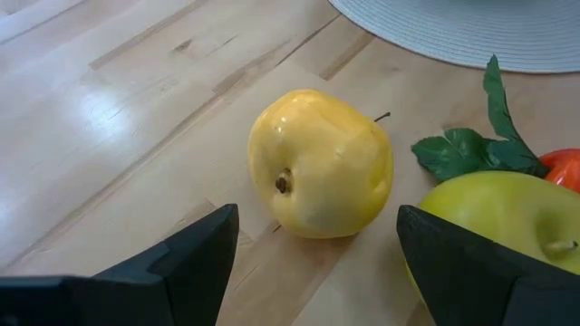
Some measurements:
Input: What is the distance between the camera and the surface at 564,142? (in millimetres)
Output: 213 mm
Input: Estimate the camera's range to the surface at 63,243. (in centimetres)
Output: 18.0 cm
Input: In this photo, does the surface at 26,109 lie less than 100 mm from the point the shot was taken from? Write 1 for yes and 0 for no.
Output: 0
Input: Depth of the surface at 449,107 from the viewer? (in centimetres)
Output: 24.5 cm
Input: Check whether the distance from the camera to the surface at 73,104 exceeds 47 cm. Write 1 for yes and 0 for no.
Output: 0
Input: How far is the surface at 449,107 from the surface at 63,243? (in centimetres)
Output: 29.7 cm
